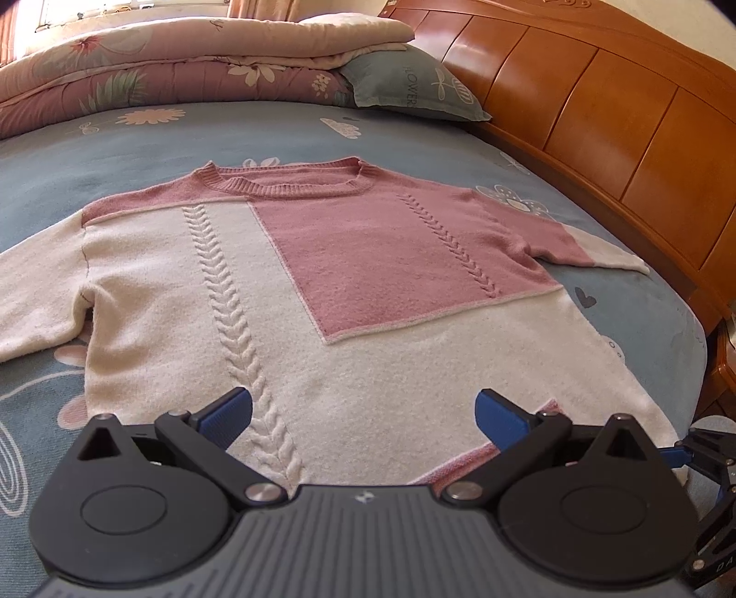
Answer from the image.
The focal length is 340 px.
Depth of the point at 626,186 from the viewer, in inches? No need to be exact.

Close to 24 in.

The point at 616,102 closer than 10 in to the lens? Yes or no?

No.

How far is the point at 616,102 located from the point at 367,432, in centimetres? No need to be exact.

Somewhere around 95 cm.

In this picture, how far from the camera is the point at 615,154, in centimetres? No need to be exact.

I'd say 61 cm.

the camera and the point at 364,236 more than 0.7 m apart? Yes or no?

No.

